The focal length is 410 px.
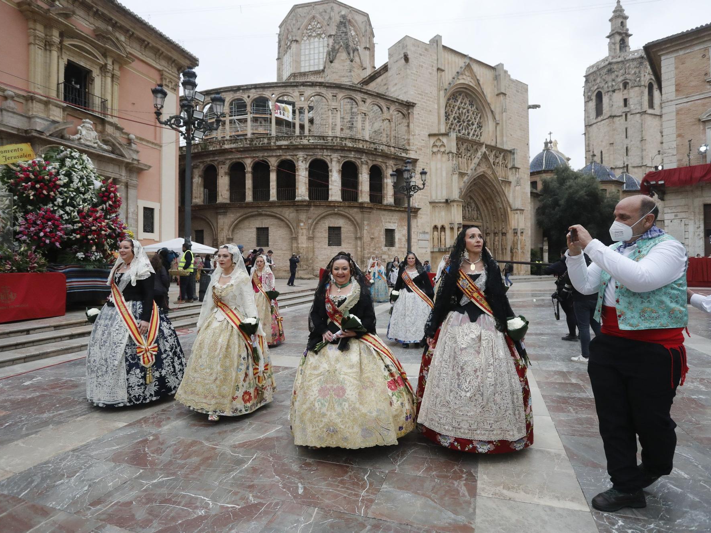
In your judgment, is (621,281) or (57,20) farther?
(57,20)

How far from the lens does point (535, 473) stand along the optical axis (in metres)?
3.10

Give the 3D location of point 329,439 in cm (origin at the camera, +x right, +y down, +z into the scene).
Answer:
(-21, 138, 327)

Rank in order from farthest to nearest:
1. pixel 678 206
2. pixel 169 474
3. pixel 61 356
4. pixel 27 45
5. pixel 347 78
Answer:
pixel 347 78 > pixel 678 206 > pixel 27 45 > pixel 61 356 > pixel 169 474

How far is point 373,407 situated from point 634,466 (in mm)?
1747

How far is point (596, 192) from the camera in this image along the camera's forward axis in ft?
121

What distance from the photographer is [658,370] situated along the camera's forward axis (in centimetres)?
253

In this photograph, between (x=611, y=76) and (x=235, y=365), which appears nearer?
(x=235, y=365)

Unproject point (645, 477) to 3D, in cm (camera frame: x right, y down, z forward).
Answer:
(185, 135, 270)

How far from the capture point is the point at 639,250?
8.63ft

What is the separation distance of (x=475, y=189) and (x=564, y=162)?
17669 millimetres

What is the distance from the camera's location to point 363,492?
2855 mm

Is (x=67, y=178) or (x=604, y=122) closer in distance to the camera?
(x=67, y=178)

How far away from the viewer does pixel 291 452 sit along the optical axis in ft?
11.3

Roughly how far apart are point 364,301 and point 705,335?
8.85 metres

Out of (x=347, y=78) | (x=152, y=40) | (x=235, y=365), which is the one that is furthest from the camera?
(x=347, y=78)

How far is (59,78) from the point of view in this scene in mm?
13612

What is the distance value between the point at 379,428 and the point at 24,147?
12.8m

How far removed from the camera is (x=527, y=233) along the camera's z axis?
36.0m

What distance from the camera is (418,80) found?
30436 millimetres

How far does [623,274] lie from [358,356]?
1.98m

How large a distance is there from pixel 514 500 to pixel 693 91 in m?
25.6

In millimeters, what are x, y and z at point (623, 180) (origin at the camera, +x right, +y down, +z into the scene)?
(28421, -9142, 44740)
